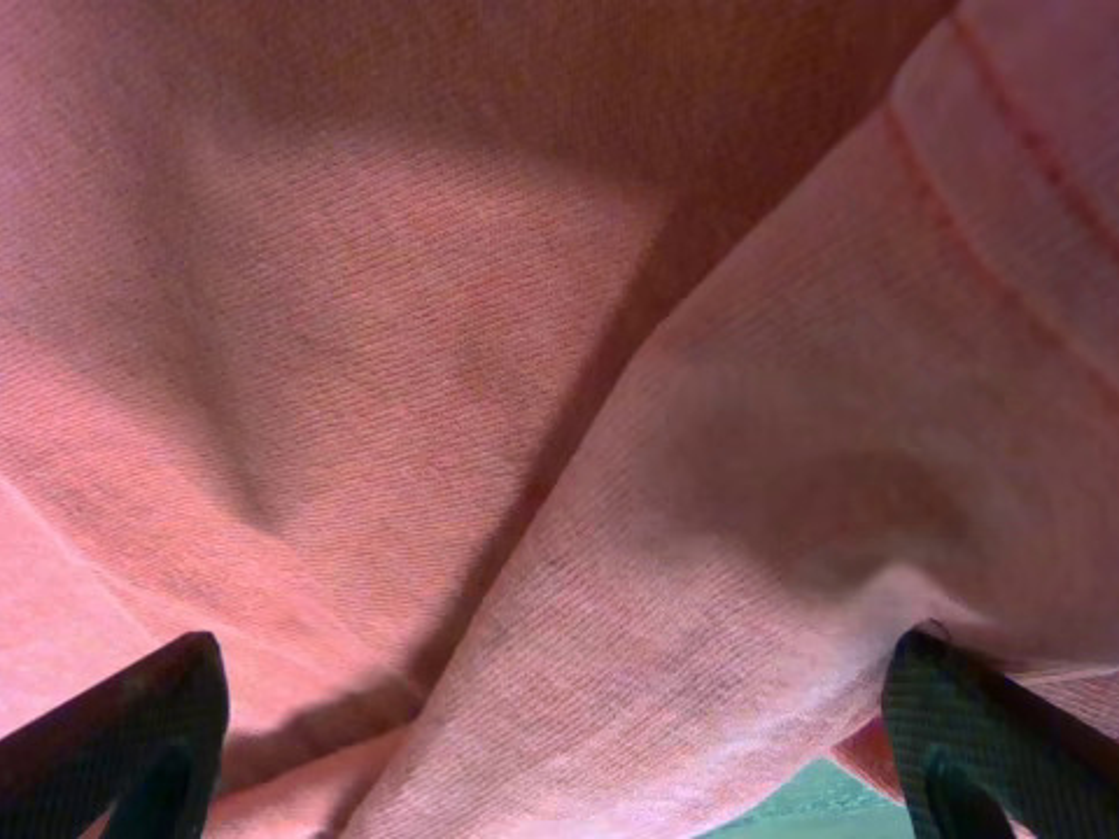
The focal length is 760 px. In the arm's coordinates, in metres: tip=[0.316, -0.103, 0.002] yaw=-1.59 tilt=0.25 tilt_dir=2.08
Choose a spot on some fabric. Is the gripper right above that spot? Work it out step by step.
Fabric: at (544, 357)
Where the gripper would land: (556, 664)
Offset right in the picture ≈ -0.005 m
Offset up in the picture ≈ 0.040 m
Picture right, in the arm's axes = (cos(yaw), sin(yaw)) = (cos(-1.59), sin(-1.59)) = (-0.019, -1.000)
Picture up, in the arm's axes = (-sin(yaw), cos(yaw)) = (1.000, -0.019)
Move = offset right * picture right + offset up * picture up = -0.005 * (-0.019, -1.000) + 0.040 * (1.000, -0.019) = (0.040, 0.004) m
Goal = tip + move = (0.316, -0.103) + (0.040, 0.004) = (0.356, -0.099) m
Length of the move = sqrt(0.040^2 + 0.004^2) = 0.040 m
Lined up (within 0.02 m)? 0.040 >= 0.02, so no
